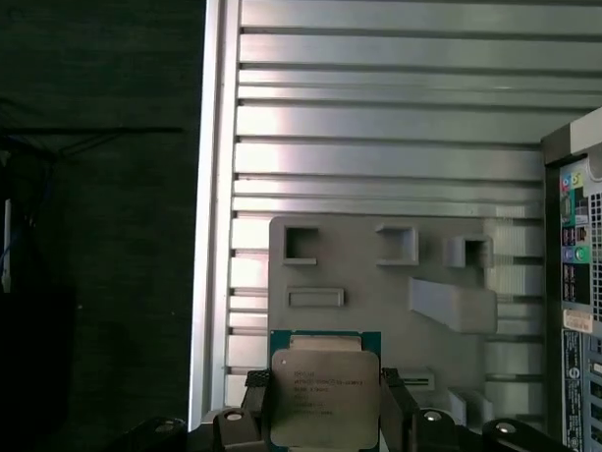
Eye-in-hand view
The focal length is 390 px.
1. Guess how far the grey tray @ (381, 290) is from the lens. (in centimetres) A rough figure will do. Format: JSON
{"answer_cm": 39}
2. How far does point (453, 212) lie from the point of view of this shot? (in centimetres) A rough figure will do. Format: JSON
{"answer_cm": 40}
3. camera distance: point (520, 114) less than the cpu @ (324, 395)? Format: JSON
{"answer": false}
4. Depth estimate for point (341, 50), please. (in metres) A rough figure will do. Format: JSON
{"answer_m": 0.42}
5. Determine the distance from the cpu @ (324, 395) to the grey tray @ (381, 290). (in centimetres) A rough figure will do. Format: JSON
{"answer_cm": 25}
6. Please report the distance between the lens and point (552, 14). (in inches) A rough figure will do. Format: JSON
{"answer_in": 16}
